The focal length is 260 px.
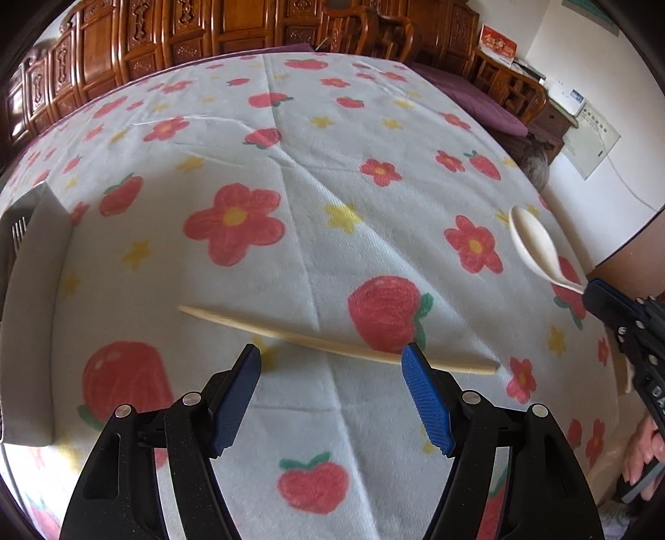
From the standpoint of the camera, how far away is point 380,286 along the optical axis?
0.151 metres

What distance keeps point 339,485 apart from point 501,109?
121.0 cm

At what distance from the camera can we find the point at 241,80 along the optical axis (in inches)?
10.76

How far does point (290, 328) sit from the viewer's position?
133 millimetres

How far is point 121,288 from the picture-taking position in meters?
0.125

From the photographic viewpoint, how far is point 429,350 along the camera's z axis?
0.137 meters

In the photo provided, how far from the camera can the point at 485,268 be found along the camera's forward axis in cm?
17.0

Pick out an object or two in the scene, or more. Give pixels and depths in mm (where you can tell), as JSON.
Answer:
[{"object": "grey utensil tray", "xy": [29, 291]}, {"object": "single pale chopstick", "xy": [332, 347], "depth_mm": 131}, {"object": "white spoon", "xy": [536, 245], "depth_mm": 147}, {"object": "cloth", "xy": [291, 175], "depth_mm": 183}]

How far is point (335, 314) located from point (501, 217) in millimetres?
193

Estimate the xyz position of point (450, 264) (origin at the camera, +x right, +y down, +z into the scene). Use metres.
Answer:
(0.083, -0.013, 0.166)

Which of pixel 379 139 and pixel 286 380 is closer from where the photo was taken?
pixel 286 380

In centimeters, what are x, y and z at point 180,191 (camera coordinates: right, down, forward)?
(-11.8, -7.1, 16.5)

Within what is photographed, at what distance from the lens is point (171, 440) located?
5.2cm

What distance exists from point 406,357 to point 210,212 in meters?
0.154

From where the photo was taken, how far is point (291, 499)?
9.2cm

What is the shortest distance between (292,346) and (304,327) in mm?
12

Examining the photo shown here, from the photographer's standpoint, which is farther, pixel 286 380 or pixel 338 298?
pixel 338 298

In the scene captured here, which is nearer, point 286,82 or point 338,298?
point 338,298
